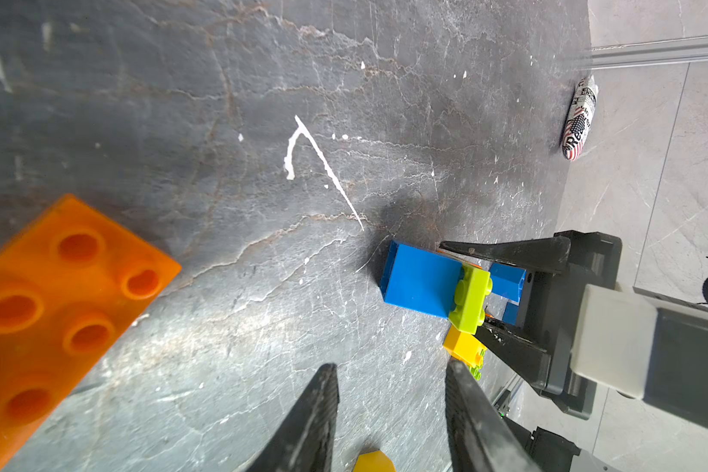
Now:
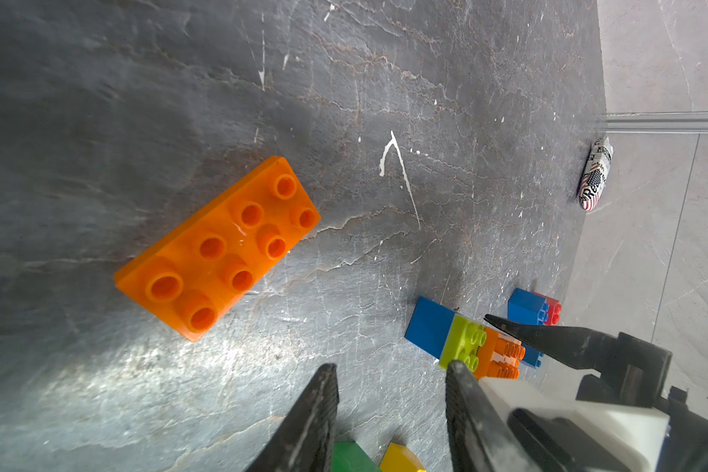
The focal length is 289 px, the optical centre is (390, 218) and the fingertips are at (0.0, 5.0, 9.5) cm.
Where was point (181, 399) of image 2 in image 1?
out of view
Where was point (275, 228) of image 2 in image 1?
[82, 310]
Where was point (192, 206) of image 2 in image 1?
out of view
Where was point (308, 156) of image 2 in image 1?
[147, 180]
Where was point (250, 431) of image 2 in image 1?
out of view
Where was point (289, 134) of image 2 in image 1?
[94, 154]
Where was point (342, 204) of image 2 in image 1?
[230, 231]
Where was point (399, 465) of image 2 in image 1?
out of view
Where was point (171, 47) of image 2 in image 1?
out of view
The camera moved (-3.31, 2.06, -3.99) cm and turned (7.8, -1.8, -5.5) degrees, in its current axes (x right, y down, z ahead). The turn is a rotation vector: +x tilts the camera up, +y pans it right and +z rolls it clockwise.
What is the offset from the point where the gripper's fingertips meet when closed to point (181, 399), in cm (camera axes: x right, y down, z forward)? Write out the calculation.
Same point in image 1: out of view, so can't triangulate
Estimated depth ≈ 11.0 cm
Right of the camera ≈ -7.9 cm
Down from the camera ≈ 6.5 cm
Offset = (right, down, depth) - fingertips = (-7.9, 6.5, 11.0) - (0.0, 5.0, 9.5) = (-7.9, 1.5, 1.5) cm
Is that point where the fingertips would close? no
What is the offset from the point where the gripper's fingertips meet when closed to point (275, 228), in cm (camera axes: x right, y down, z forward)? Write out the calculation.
Same point in image 1: (82, 310)
Lens distortion: small
Corrected for the turn = (82, 310) rotated by (-7.8, 1.8, 5.5) degrees = (78, 321)
Parallax in x = 78 - 275 = -197 px
Pixels from centre = 78 - 390 = -312 px
Depth = (focal length × move right - pixels from centre × move ahead) / parallax = (289 × (-3.31) - (-312) × (-3.99)) / (-197) = (-956.59 - 1244.88) / (-197) = -2201.47 / (-197) = 11.2 cm
Right of the camera = (x - centre x) × depth / focal length = (275 - 390) × 11.2 / 289 = -4.5 cm
Down from the camera = (y - centre y) × depth / focal length = (228 - 218) × 11.2 / 289 = 0.4 cm
Offset = (right, down, depth) - fingertips = (-4.5, 0.4, 11.2) - (0.0, 5.0, 9.5) = (-4.5, -4.6, 1.7) cm
Is that point where the fingertips would close? no
